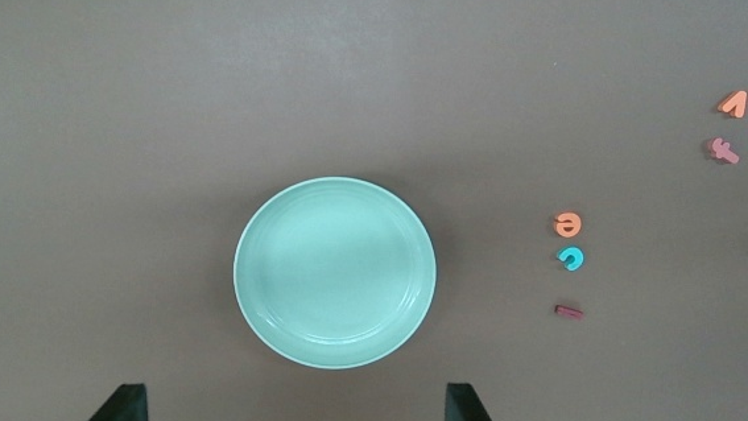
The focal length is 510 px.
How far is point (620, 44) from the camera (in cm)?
48.3
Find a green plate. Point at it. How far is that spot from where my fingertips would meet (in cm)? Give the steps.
Where the fingertips would meet: pixel (297, 395), depth: about 16.4 cm
Green plate: pixel (335, 269), depth: about 52.0 cm
Ahead = object depth - fingertip depth = 52.0 - 16.4 = 35.6 cm
Right of the fingertips: about 1.6 cm
Down from the fingertips: about 0.6 cm
Straight-line distance = sqrt(ahead^2 + right^2 + down^2) = sqrt(35.6^2 + 1.6^2 + 0.6^2) = 35.6 cm
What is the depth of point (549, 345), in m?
0.544
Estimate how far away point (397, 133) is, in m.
0.499
